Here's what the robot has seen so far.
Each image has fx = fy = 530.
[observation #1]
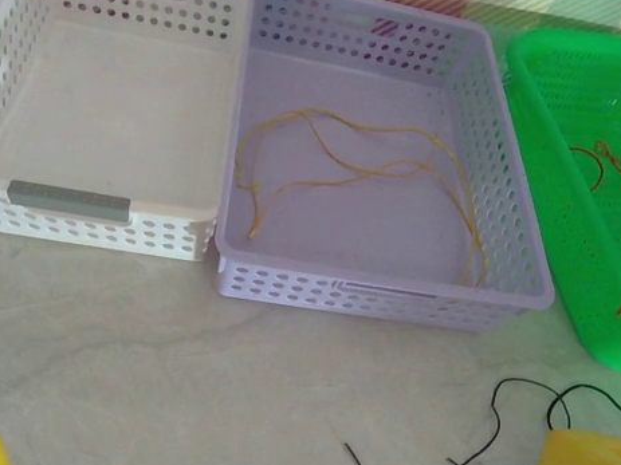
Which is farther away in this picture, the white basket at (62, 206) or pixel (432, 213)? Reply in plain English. Pixel (432, 213) is farther.
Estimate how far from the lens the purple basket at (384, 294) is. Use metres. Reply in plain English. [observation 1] Somewhere near 0.393 metres.
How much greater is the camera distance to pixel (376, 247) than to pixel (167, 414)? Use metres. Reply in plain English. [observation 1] 0.125 metres, approximately.
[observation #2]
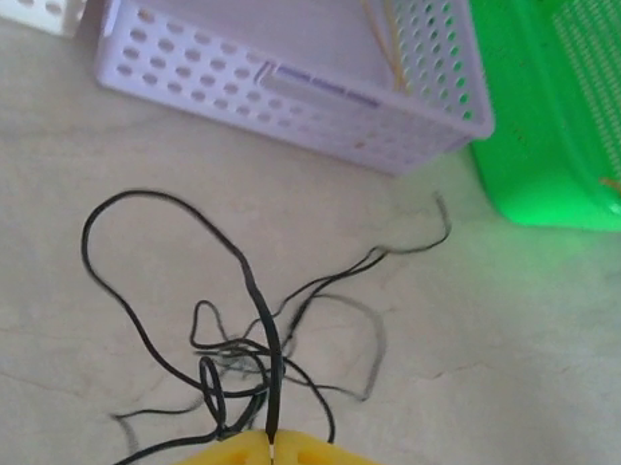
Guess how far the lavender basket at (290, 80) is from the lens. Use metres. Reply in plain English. It's 0.297 metres away.
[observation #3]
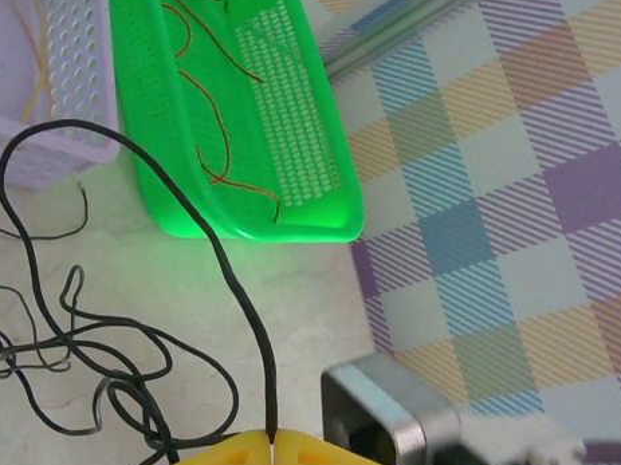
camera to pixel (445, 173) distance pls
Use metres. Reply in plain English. Approximately 0.775 metres.
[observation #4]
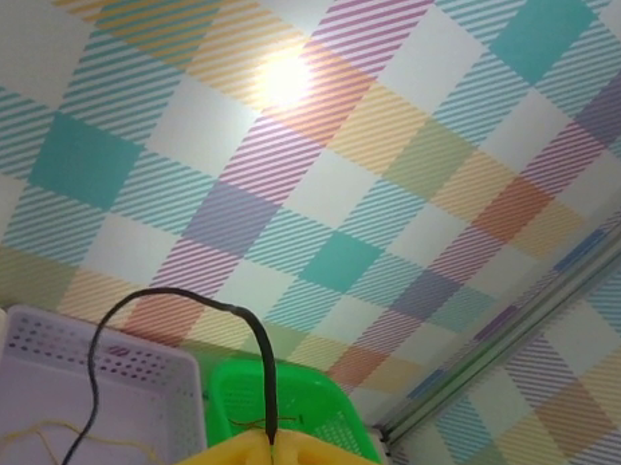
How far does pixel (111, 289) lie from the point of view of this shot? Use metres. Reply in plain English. About 0.627 metres.
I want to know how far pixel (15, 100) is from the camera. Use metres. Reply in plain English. I'd say 0.462 metres.
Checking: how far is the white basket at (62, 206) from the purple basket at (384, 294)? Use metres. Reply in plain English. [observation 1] Looks like 0.235 metres.
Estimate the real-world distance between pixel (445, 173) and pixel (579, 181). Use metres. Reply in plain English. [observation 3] approx 0.171 metres
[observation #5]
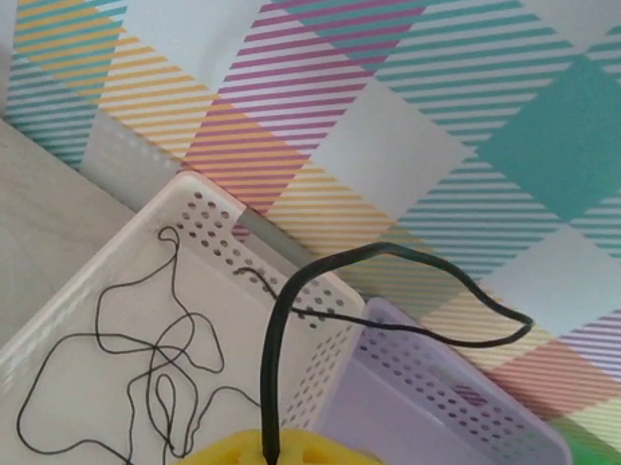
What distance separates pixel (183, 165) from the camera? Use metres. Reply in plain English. Around 0.468 metres.
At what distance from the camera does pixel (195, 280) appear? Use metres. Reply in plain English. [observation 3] Estimated at 0.471 metres.
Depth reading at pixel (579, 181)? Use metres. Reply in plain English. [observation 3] Estimated at 0.679 metres.
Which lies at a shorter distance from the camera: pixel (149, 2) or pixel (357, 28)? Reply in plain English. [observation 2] Pixel (149, 2) is nearer the lens.
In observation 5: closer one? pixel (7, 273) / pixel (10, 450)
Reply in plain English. Pixel (10, 450) sits closer.
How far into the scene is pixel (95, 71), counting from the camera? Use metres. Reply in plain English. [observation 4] I'd say 0.468 metres.
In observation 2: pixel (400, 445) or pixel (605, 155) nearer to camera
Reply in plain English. Pixel (400, 445) is closer to the camera.
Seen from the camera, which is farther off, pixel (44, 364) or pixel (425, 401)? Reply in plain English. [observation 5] Pixel (425, 401) is the more distant one.
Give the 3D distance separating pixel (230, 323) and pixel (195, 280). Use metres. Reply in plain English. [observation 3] Best guess: 0.054 metres.
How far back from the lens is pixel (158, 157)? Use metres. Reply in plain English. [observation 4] Close to 0.539 metres.
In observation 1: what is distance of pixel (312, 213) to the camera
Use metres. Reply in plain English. Somewhere near 0.485 metres.
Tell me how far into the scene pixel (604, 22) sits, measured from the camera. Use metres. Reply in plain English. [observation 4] 0.601 metres, roughly.
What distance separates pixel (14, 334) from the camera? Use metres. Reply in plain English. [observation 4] It's about 0.605 metres away.
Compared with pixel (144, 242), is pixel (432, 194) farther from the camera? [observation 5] no
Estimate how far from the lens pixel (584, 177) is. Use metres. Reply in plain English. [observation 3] It's 0.678 metres away.
